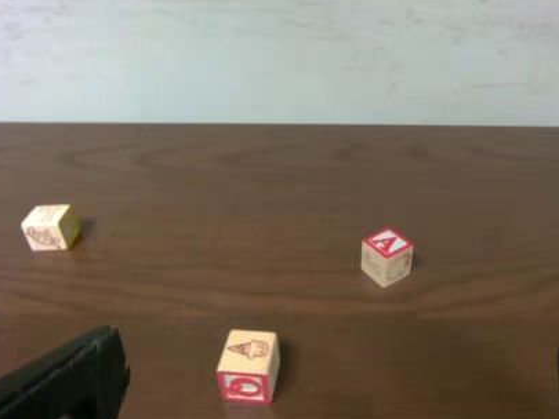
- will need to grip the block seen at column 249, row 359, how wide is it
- 3.4 cm
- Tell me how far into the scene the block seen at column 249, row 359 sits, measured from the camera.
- 26.0 cm
